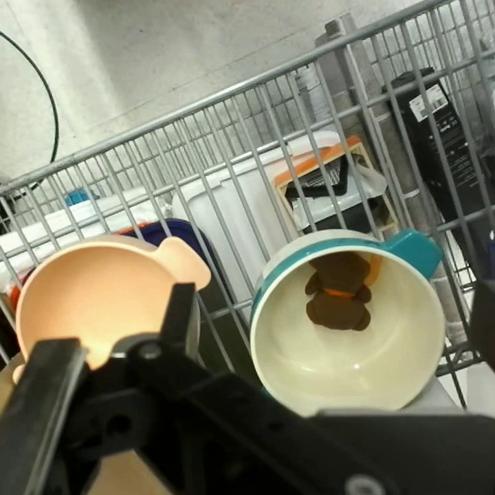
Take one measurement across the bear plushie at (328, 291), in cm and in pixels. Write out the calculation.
True size ≈ 4.5 cm
Opposite edges: (305, 291), (370, 291)
Apparent size = 370 − 305 = 65 px
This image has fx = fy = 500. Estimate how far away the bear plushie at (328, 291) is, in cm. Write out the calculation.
Depth = focal length × true size ÷ apparent size = 500 × 4.5 ÷ 65 = 34.6 cm
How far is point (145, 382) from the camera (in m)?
0.11
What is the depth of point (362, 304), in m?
0.35
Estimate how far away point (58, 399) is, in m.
0.10
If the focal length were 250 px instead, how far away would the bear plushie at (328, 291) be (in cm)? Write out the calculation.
Depth = focal length × true size ÷ apparent size = 250 × 4.5 ÷ 65 = 17.3 cm
